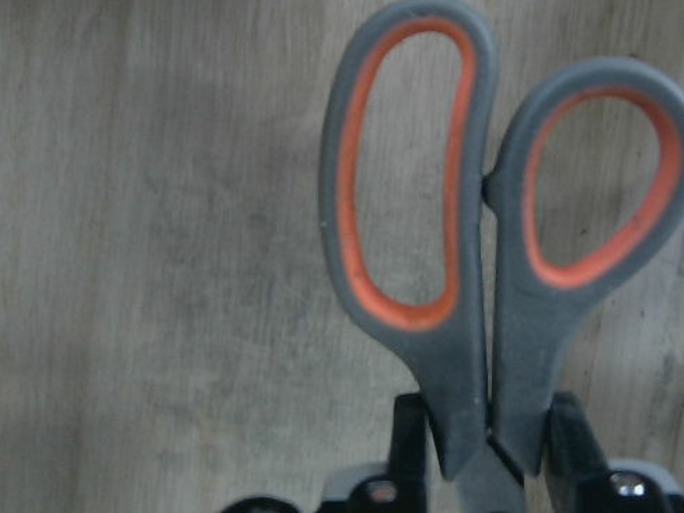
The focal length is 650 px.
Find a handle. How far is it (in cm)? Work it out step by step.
Location: (436, 335)
Endpoints: (322, 232), (479, 238)
Apparent span = sqrt((479 - 322)**2 + (238 - 232)**2) = 157 px
Actual span ~ 3.4 cm
Distance from the camera = focal length * actual span / apparent span = 650 * 3.4 / 157 = 14.1 cm
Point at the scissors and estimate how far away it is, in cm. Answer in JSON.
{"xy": [488, 433], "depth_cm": 14.8}
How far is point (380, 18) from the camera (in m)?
0.138
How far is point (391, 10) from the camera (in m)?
0.137
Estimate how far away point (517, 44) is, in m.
0.197
